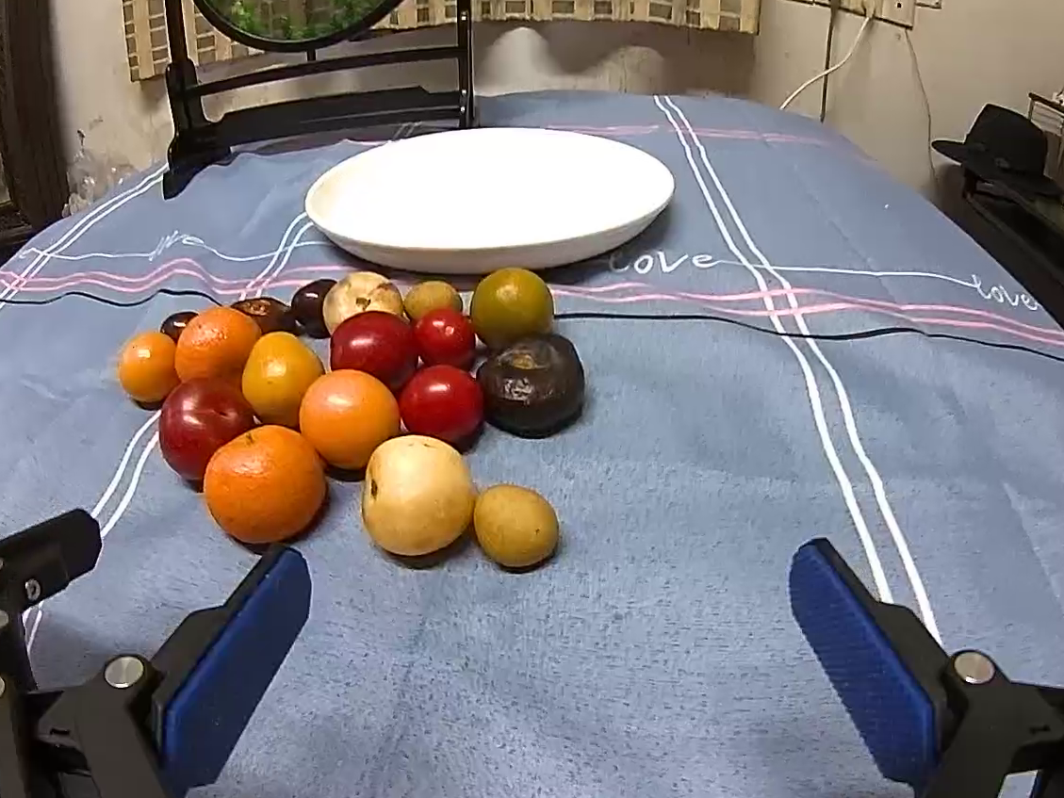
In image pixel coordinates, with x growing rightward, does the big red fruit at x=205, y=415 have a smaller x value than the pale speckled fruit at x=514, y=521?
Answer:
Yes
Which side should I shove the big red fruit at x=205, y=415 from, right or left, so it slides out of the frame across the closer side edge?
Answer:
Right
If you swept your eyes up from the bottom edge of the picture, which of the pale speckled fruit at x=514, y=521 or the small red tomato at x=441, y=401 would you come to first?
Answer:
The pale speckled fruit
